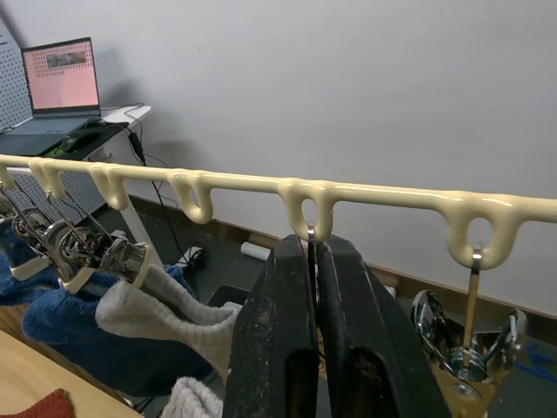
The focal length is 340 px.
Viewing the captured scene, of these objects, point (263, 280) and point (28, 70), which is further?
point (28, 70)

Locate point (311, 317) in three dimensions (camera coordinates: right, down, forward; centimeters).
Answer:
(0.6, 2.0, 6.3)

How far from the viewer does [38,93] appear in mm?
1095

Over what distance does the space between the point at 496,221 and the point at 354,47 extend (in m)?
0.676

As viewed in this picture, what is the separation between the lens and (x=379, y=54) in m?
0.652

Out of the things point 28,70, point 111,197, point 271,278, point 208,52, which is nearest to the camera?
point 271,278

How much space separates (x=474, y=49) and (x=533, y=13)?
8.5 cm

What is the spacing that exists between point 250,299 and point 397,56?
685 mm

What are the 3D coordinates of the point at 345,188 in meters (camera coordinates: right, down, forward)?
(0.018, -0.005, 0.091)

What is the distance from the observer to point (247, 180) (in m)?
0.102

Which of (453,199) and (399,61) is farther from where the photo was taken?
(399,61)

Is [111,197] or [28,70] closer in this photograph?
[111,197]

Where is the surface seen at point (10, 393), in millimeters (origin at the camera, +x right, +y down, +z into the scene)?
(-267, 183, 333)

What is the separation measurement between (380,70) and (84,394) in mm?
689

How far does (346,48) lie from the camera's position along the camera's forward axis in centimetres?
67.5

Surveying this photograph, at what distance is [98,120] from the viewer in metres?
0.986

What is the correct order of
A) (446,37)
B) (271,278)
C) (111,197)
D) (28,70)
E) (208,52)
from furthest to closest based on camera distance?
(28,70)
(208,52)
(446,37)
(111,197)
(271,278)

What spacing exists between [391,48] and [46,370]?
0.713 meters

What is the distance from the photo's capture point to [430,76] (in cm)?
63.1

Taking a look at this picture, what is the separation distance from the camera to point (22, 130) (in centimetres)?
104.6

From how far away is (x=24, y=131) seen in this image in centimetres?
104.3

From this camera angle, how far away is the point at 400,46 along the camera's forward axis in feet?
2.051

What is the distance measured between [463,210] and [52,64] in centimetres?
130.8
